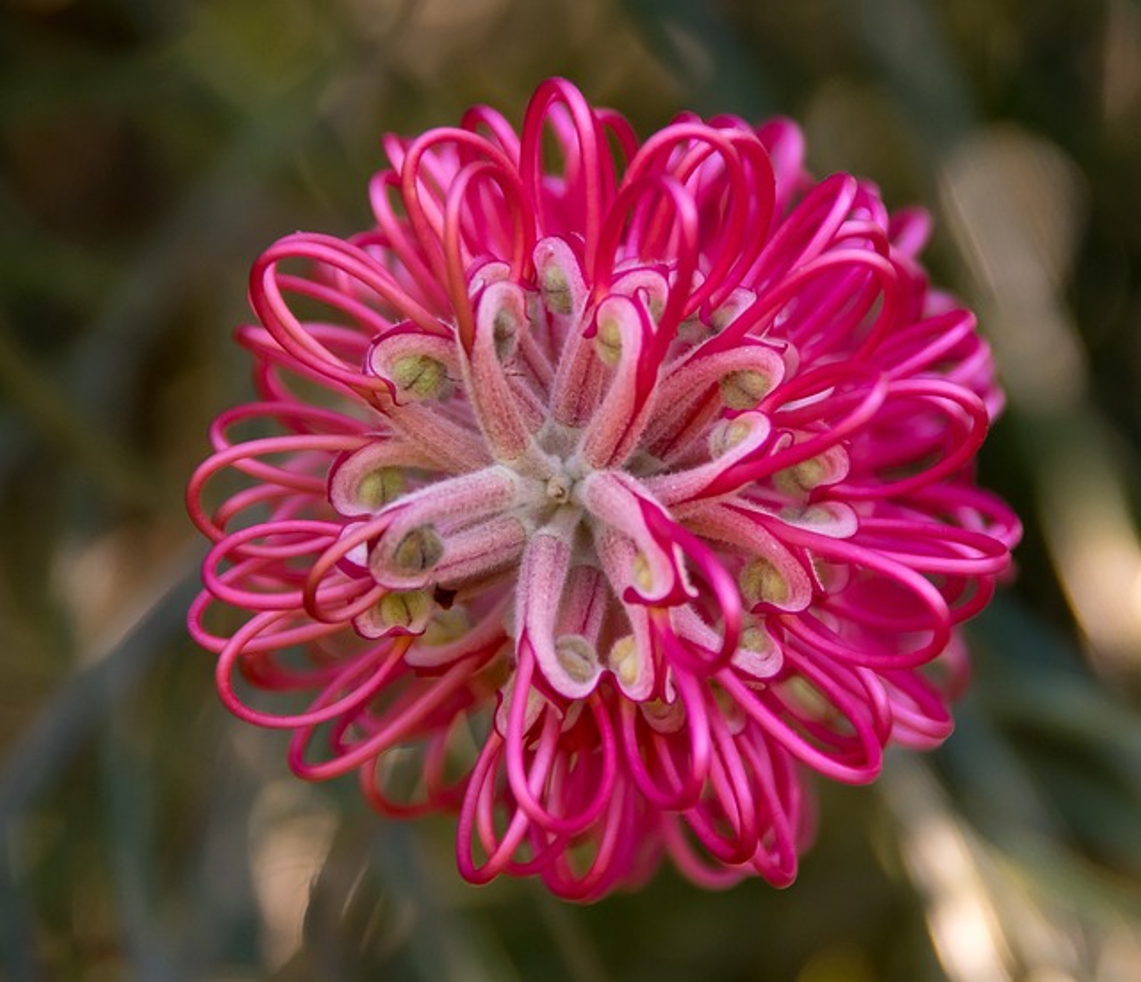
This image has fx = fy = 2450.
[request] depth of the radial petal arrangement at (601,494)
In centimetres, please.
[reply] 18.3 centimetres
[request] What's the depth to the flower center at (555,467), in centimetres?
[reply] 18.7 centimetres
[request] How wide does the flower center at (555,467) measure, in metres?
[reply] 0.038 metres
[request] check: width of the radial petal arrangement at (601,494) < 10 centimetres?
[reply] yes
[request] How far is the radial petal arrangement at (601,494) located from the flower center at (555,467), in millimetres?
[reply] 6 millimetres
